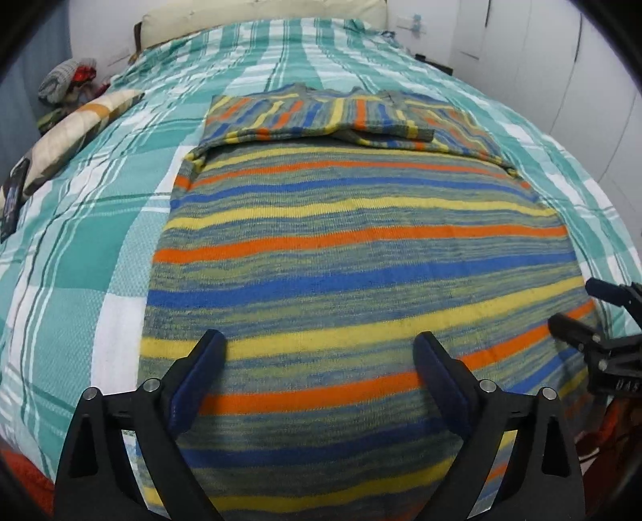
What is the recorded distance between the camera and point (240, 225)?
146mm

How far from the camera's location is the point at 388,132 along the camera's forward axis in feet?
0.693

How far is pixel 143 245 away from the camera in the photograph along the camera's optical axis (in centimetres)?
13.8

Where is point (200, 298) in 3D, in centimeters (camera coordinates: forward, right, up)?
(11.8, -5.9, -1.5)

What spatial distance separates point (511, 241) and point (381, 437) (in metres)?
0.169

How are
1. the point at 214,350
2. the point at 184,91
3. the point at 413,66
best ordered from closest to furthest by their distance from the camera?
the point at 214,350 → the point at 184,91 → the point at 413,66

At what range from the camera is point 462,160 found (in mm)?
215

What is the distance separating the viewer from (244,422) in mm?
90

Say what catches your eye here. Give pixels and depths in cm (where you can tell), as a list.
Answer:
- sweater (361, 256): 13.5 cm
- cream pillow (76, 129)
- bedsheet (80, 249)

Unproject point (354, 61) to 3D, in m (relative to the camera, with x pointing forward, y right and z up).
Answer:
(0.605, 0.132, 0.694)

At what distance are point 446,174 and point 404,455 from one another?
0.722 ft

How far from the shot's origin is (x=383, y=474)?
7.8 cm

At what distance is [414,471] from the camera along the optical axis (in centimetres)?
7.8

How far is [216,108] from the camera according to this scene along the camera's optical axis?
25.6 centimetres

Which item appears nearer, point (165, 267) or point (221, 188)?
point (165, 267)

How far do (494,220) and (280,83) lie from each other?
1.323ft

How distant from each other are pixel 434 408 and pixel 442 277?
0.239 ft

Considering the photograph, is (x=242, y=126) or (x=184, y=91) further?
(x=184, y=91)
